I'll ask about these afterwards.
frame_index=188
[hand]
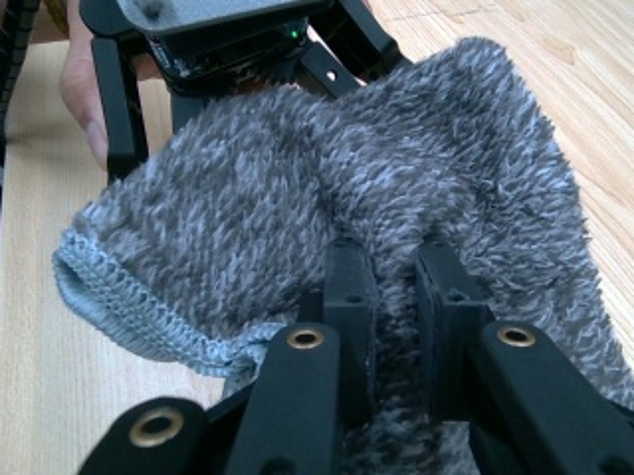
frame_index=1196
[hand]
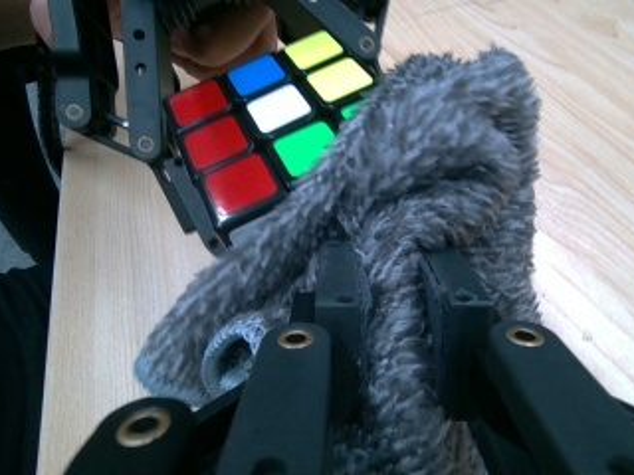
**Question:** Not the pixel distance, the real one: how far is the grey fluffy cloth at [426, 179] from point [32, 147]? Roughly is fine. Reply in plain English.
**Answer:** The direct distance between the grey fluffy cloth at [426, 179] and point [32, 147] works out to 41 cm.

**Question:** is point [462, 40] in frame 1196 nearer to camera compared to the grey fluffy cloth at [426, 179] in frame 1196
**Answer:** No.

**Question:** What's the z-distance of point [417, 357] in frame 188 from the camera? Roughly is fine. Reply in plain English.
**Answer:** In camera coordinates, point [417, 357] in frame 188 has a depth of 9 cm.

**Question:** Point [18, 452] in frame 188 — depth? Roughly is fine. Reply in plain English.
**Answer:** Point [18, 452] in frame 188 appears at a camera distance of 19 cm.

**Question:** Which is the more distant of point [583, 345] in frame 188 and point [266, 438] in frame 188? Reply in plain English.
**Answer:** Checking point [583, 345] in frame 188 against point [266, 438] in frame 188, the farther from the camera turns out to be point [583, 345] in frame 188.

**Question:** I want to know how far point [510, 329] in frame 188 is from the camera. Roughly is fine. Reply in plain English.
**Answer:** From where the picture was taken, point [510, 329] in frame 188 is about 7 cm away.

